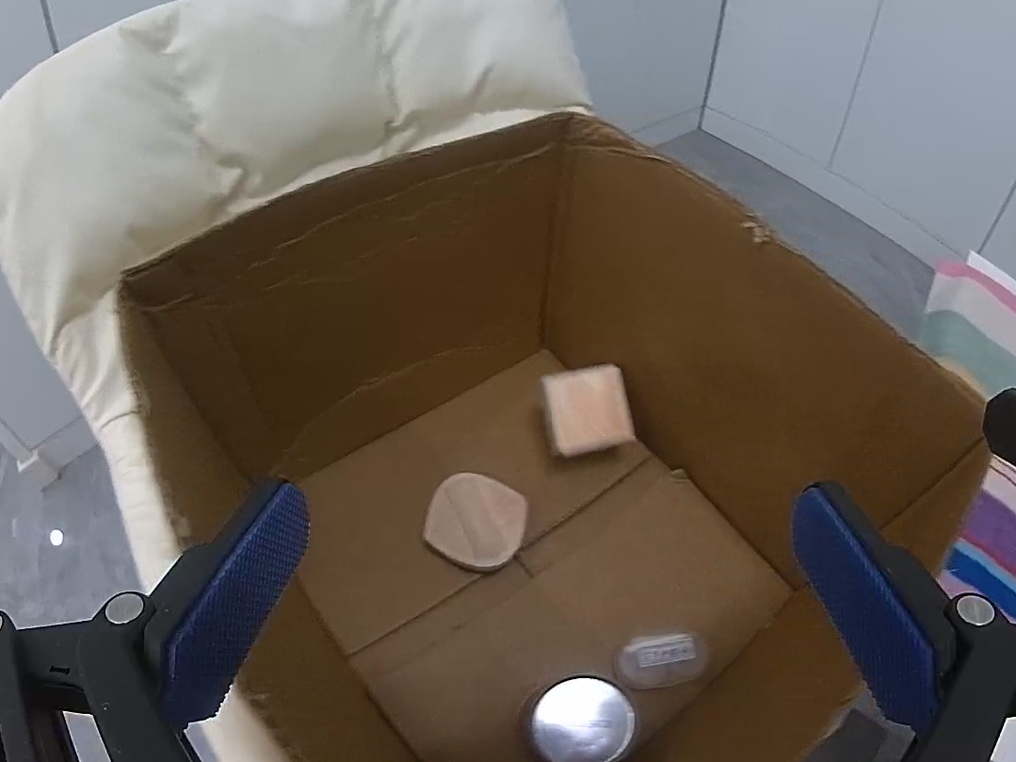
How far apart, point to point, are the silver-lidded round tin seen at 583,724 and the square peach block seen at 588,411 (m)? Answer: 0.204 m
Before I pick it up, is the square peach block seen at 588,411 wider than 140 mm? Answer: no
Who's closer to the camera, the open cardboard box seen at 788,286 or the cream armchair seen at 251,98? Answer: the open cardboard box
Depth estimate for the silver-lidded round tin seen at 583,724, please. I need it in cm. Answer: 23.2 cm
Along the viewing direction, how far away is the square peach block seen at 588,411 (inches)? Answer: 15.1 in
